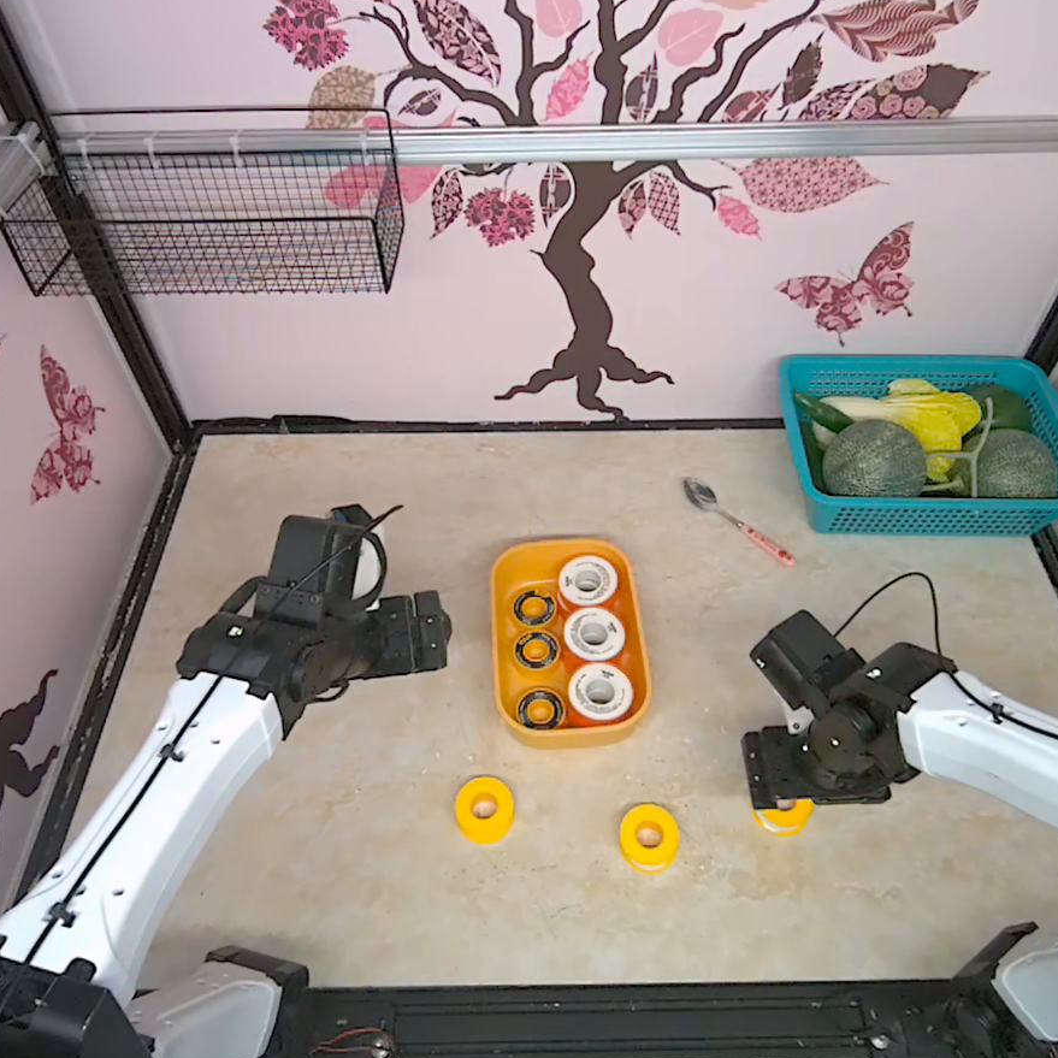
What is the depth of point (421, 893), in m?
0.846
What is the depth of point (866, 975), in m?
0.793
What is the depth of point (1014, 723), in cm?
54.8
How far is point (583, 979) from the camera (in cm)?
78.8
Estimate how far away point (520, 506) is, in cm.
114.8
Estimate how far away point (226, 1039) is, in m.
0.585
